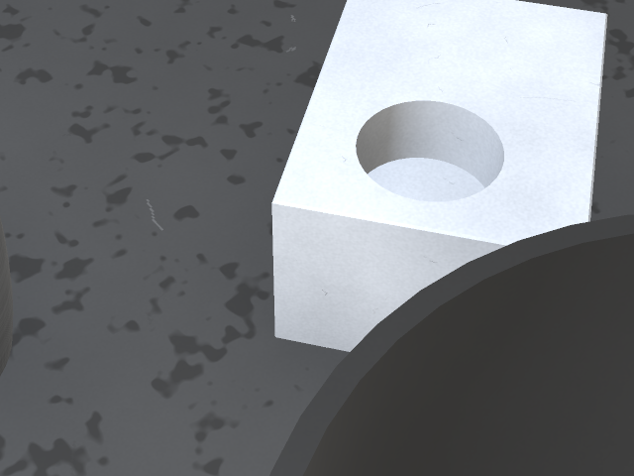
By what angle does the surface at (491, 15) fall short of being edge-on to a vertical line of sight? 90°
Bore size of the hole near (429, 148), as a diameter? 1.2 inches
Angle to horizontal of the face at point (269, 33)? 0°
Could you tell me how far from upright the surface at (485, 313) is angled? 3°
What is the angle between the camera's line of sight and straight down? 42°
